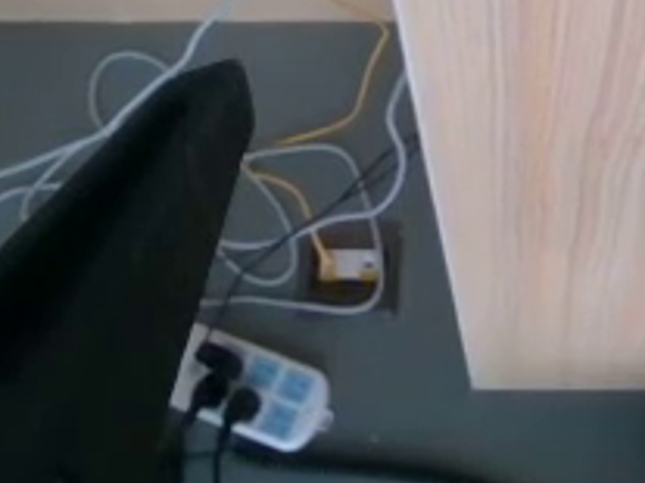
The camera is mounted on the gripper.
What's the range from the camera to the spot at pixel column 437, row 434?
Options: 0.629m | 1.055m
1.055m
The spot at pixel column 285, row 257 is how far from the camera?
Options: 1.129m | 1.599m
1.129m
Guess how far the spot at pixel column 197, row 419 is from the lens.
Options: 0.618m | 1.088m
1.088m
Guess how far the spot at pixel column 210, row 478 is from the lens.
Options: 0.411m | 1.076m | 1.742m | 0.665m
1.076m
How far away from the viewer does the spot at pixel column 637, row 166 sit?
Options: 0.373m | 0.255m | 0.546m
0.546m
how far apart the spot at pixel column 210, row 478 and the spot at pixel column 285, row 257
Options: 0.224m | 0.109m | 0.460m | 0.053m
0.224m
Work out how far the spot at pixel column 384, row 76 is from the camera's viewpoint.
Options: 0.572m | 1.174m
1.174m
